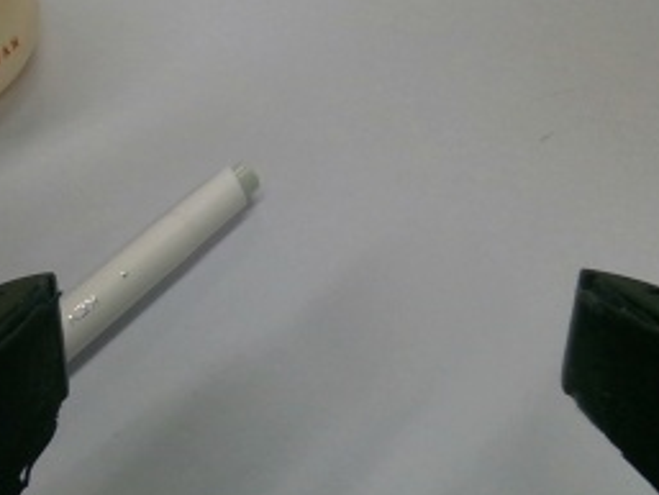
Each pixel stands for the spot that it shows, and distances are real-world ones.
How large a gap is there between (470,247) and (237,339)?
3.13 inches

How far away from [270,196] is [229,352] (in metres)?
0.05

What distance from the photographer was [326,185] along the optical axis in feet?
0.60

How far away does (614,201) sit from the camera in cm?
20.3

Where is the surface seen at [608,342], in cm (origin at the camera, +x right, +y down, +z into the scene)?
(4.0, 1.4, 8.6)

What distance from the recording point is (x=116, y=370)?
13.6cm

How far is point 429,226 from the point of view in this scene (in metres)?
0.18

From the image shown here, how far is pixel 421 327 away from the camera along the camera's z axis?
0.529 ft

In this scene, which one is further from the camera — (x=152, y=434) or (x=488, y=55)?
(x=488, y=55)

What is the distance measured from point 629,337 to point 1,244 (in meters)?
0.15

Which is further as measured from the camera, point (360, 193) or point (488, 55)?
point (488, 55)

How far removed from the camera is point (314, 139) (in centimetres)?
19.2

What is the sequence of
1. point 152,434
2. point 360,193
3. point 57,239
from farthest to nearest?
point 360,193, point 57,239, point 152,434

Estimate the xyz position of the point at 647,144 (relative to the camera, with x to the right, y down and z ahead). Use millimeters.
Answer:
(116, -38, 223)

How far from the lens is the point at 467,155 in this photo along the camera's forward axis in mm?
202

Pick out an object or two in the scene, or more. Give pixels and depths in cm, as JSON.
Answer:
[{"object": "white pen", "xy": [155, 255], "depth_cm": 14.5}]

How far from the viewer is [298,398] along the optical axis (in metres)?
0.14

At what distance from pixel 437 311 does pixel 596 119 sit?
11.4cm
